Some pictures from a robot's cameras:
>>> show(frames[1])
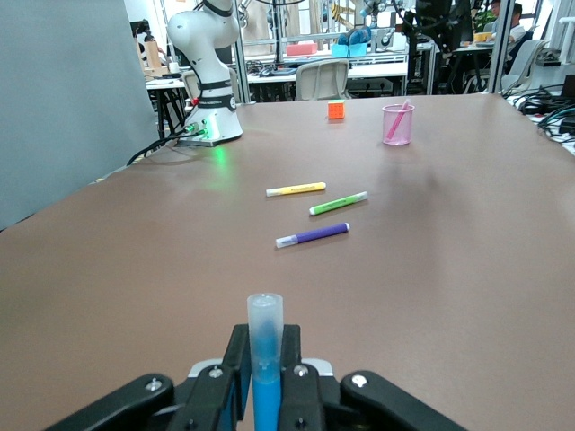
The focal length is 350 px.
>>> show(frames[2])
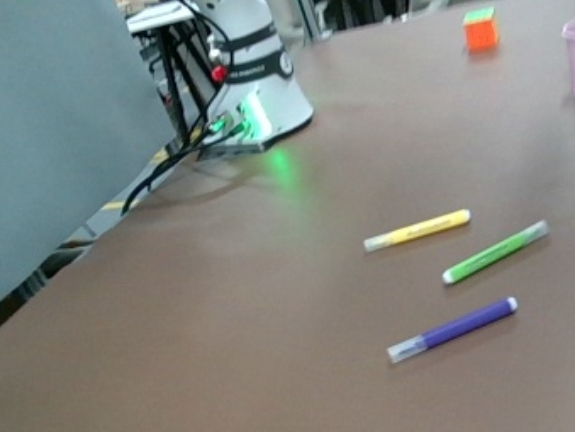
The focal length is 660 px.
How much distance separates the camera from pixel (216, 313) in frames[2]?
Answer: Somewhere near 80.4 centimetres.
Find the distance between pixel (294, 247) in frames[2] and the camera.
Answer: Approximately 87.6 centimetres.
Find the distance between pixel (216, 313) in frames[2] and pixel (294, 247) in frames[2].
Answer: Roughly 14.1 centimetres.
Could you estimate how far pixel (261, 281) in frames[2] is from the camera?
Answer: The depth is 83.0 centimetres.
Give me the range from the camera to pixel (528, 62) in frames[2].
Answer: About 117.2 centimetres from the camera.
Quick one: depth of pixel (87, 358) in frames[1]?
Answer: It's 40.9 centimetres away.
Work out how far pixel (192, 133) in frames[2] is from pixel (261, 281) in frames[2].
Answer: Straight line: 59.6 centimetres.
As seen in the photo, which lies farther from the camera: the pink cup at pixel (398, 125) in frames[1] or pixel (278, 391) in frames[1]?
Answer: The pink cup at pixel (398, 125) in frames[1] lies farther out.
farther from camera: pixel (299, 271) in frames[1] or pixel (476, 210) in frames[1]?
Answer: Pixel (476, 210) in frames[1], it's more distant.
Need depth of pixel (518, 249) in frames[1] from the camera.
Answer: Close to 52.0 centimetres.
